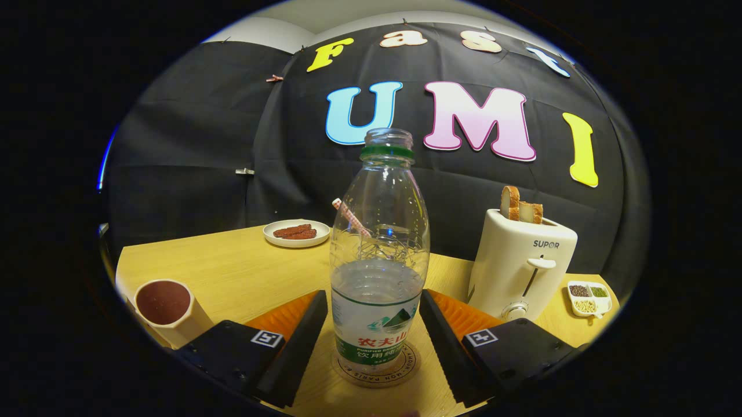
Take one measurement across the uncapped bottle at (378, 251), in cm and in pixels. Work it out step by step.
True size ~ 6.3 cm
Endpoints: (329, 251), (429, 251)
Size in pixels = 429 - 329 = 100 px
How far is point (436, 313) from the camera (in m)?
0.101
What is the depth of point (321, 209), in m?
0.764
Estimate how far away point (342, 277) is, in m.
0.107
